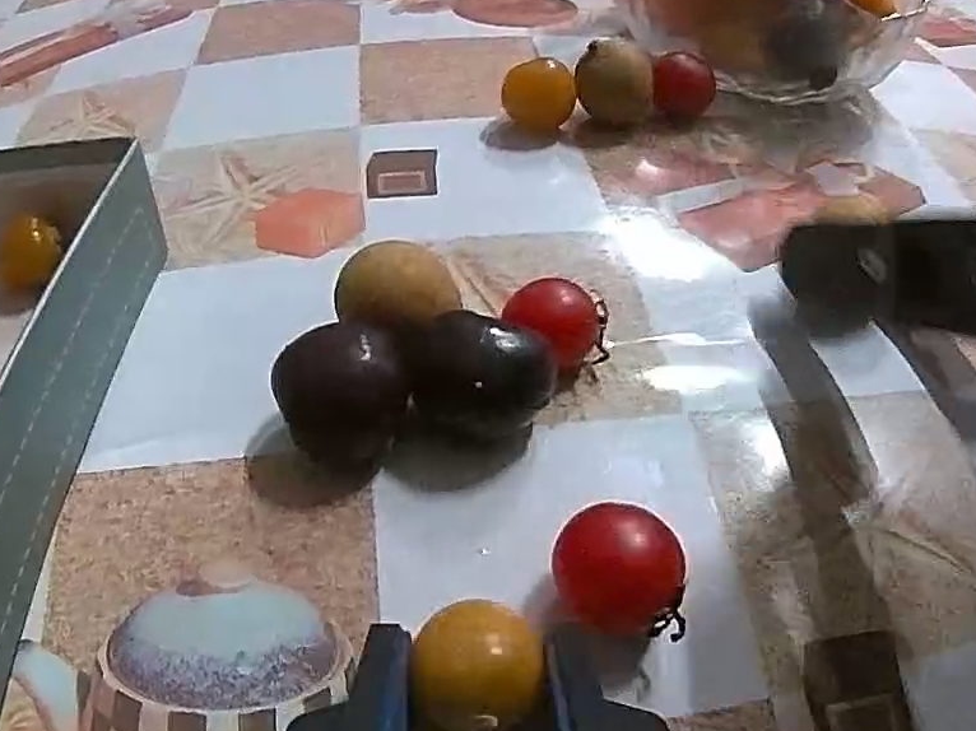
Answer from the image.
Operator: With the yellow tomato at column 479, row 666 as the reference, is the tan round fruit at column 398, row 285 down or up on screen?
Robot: Up
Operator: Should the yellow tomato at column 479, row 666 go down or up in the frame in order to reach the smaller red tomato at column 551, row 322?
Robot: Up
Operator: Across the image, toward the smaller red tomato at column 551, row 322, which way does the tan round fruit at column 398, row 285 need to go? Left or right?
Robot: Right
